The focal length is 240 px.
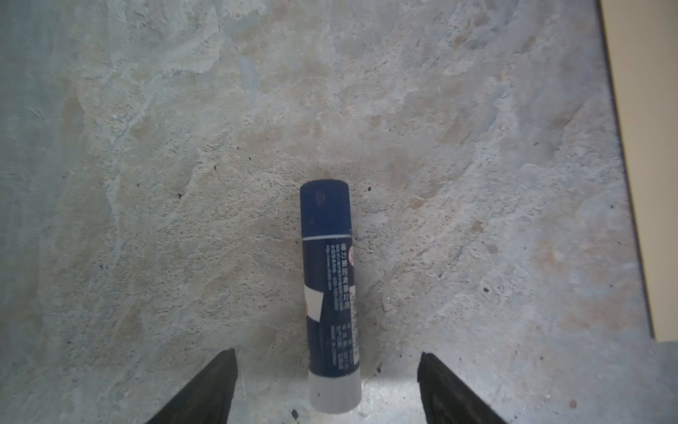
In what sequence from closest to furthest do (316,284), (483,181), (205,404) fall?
(205,404) → (316,284) → (483,181)

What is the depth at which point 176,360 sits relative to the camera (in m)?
0.133

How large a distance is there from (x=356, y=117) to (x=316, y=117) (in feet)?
0.077

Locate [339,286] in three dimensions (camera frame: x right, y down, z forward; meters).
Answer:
(0.005, 0.027, 0.109)

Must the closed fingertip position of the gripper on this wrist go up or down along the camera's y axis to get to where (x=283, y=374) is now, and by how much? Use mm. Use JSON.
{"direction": "down", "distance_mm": 25}

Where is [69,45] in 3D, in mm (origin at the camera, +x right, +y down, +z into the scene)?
(-165, -108, 152)

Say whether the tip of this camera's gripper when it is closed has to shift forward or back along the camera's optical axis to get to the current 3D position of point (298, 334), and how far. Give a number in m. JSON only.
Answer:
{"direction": "forward", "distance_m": 0.037}

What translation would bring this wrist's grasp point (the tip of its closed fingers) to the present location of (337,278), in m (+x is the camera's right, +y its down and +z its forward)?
(0.006, -0.028, 0.016)

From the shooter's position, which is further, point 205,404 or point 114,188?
point 114,188

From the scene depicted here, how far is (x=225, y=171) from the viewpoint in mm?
140

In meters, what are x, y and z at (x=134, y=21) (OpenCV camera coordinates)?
(-0.122, -0.122, 0.151)

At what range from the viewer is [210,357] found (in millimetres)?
132

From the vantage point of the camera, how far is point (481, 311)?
126 mm

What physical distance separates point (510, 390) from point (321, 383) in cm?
10.0

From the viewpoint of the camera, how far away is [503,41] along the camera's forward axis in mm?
137

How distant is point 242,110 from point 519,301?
185 mm

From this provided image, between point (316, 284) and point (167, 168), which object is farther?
point (167, 168)

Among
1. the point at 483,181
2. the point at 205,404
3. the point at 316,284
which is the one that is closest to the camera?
the point at 205,404

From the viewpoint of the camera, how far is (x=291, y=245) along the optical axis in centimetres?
13.5

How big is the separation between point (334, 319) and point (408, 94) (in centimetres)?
12.3

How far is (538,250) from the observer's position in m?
0.127

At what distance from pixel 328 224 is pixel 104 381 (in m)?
0.153

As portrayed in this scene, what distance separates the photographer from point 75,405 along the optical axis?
13.4 cm

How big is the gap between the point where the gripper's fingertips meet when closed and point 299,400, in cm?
5.2

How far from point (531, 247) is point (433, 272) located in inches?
2.13

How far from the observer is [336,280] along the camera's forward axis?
4.31 inches

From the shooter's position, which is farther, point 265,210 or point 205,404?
point 265,210
